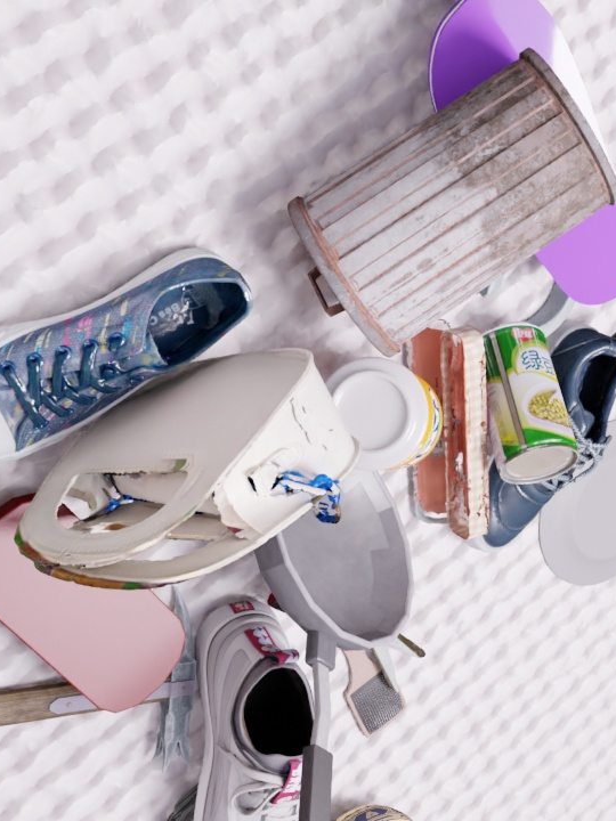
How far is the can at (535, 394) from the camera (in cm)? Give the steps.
Opposite edges: (500, 326), (542, 482)
Real span ~ 13.3 cm
Apparent span = sqrt((542 - 500)**2 + (482 - 326)**2) = 162 px
Focal length ~ 1050 px
Distance = focal length * real span / apparent span = 1050 * 13.3 / 162 = 86.2 cm
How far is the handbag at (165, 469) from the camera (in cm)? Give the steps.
Opposite edges: (16, 544), (339, 412)
Real span ~ 22.0 cm
Apparent span = sqrt((339 - 16)**2 + (544 - 412)**2) = 349 px
Distance = focal length * real span / apparent span = 1050 * 22.0 / 349 = 66.2 cm
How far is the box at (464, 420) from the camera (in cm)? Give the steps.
Opposite edges: (455, 328), (462, 539)
Real span ~ 17.4 cm
Apparent span = sqrt((462 - 455)**2 + (539 - 328)**2) = 211 px
Distance = focal length * real span / apparent span = 1050 * 17.4 / 211 = 86.6 cm
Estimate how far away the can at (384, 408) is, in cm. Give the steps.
Opposite edges: (367, 357), (411, 466)
Real span ~ 8.7 cm
Apparent span = sqrt((411 - 367)**2 + (466 - 357)**2) = 118 px
Distance = focal length * real span / apparent span = 1050 * 8.7 / 118 = 77.4 cm
